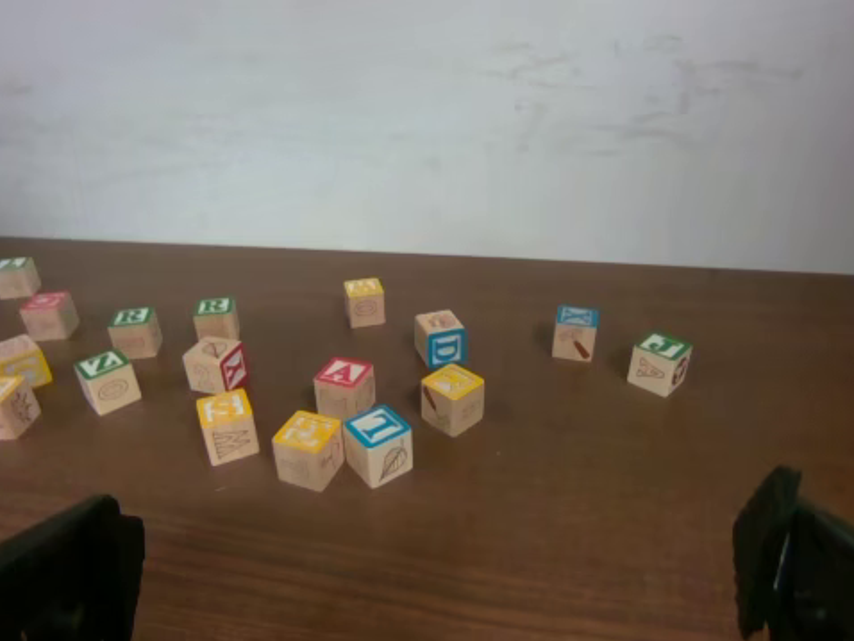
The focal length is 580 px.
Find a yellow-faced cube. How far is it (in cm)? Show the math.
Position in the image: (222, 409)
Endpoints: (220, 395), (236, 458)
Span in the image = sqrt((236 - 220)^2 + (458 - 395)^2) = 65 px
Actual span: about 4.0 cm
Depth = focal length * actual span / span in the image = 580 * 4.0 / 65 = 35.7 cm
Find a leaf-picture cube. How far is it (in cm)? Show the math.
Position in the image: (452, 384)
Endpoints: (452, 365), (452, 436)
Span in the image = 436 - 365 = 71 px
Actual span: about 4.7 cm
Depth = focal length * actual span / span in the image = 580 * 4.7 / 71 = 38.4 cm
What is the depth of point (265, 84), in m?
0.58
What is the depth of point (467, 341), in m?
0.48
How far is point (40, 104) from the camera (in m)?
0.63
